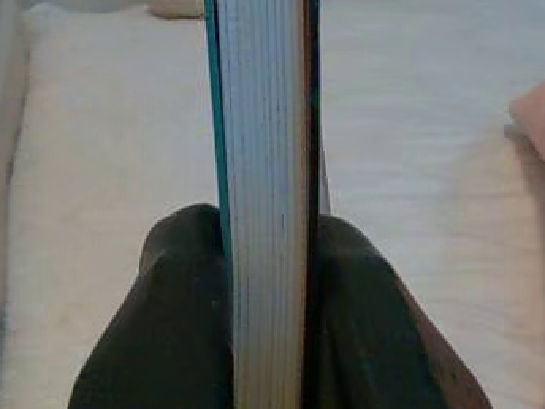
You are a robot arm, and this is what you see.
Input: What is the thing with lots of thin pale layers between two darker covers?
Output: a book
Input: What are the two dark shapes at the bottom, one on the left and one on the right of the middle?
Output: They are the gripper's two dark fingers.
Input: Point (316, 80) is how far from the white bed seen at (105, 160)? In cm, please.
Output: 54.9
Input: Who's closer to the camera, point (0, 376) or the book seen at (260, 113)?
Output: book seen at (260, 113)
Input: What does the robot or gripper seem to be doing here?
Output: gripping a book
